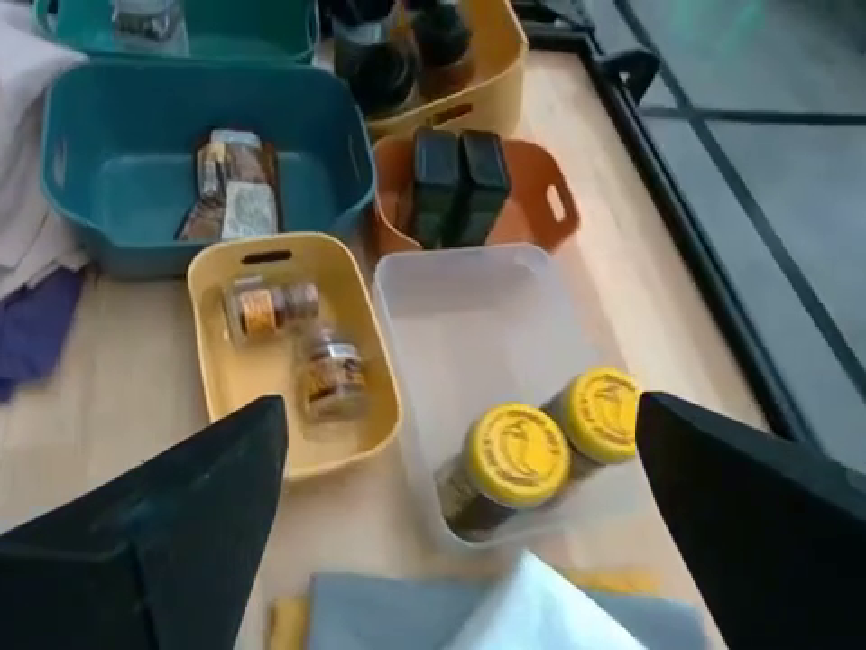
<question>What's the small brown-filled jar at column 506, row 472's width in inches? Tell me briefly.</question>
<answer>1.7 inches wide.</answer>
